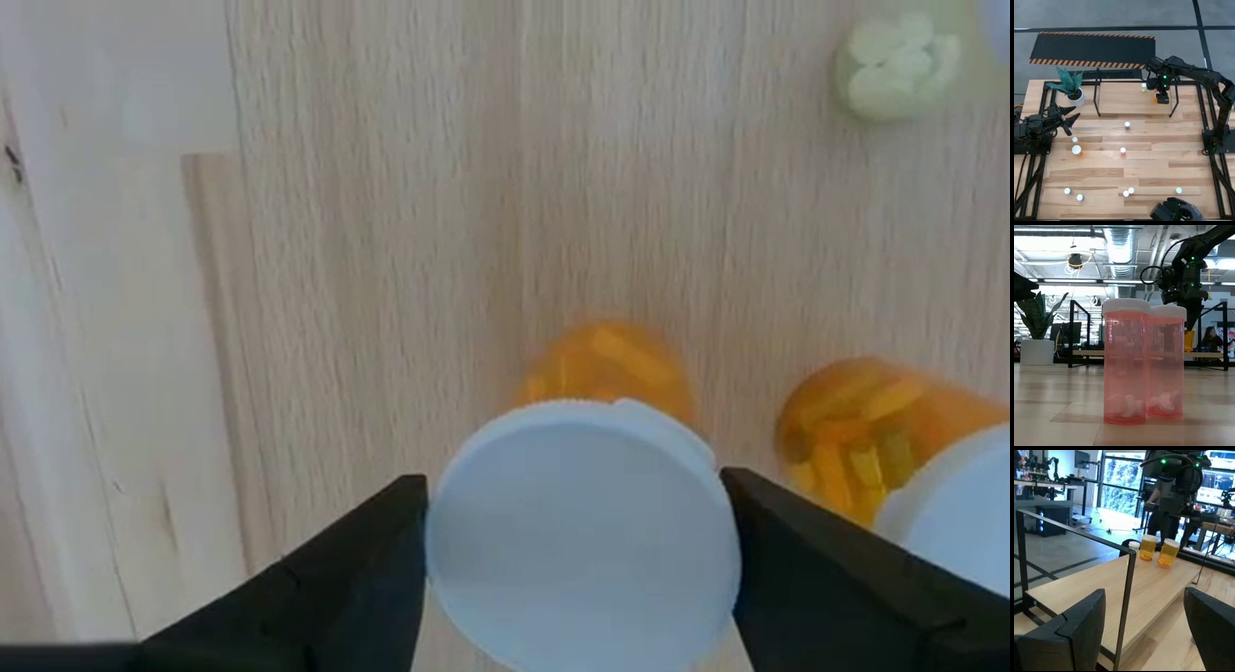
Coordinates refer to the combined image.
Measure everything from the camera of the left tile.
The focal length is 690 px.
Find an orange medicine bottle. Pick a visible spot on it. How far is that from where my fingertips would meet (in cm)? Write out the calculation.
Where the fingertips would meet: pixel (567, 503), depth ≈ 10.9 cm
Orange medicine bottle: pixel (603, 372), depth ≈ 15.6 cm
Forward = object depth - fingertip depth = 15.6 - 10.9 = 4.7 cm
Right of the fingertips ≈ 1.3 cm
Down from the fingertips ≈ -2.2 cm
Total distance = sqrt(forward^2 + right^2 + down^2) = sqrt(4.7^2 + 1.3^2 + (-2.2)^2) = 5.3 cm
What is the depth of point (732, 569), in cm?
9.1
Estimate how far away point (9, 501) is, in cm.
23.7
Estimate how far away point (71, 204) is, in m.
0.21
